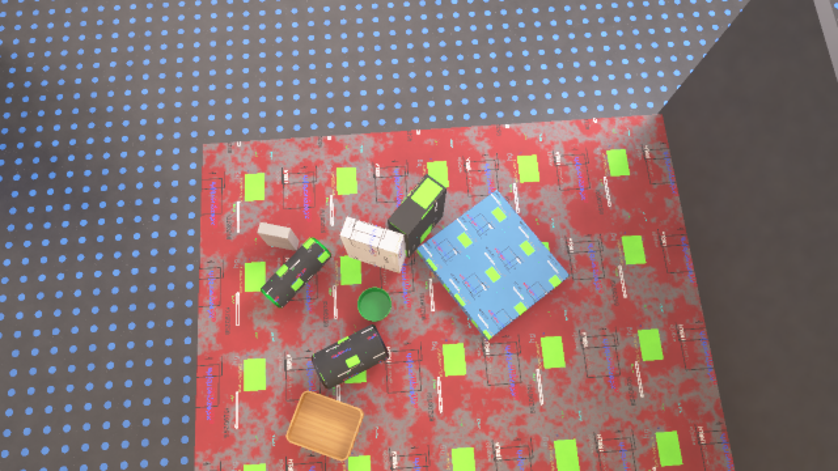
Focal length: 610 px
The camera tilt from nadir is 16 degrees.
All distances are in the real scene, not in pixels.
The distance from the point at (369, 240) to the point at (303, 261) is 16 cm.
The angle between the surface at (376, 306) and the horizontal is 0 degrees.
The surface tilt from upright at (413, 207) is 90 degrees.
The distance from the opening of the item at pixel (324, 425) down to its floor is 3 cm.
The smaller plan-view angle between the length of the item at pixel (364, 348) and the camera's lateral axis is 27 degrees.
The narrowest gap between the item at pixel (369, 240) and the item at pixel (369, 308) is 4 cm.
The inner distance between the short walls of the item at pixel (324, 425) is 11 cm.
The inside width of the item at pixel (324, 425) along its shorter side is 8 cm.
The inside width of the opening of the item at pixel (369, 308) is 6 cm.
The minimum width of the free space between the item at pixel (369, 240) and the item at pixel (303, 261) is 3 cm.
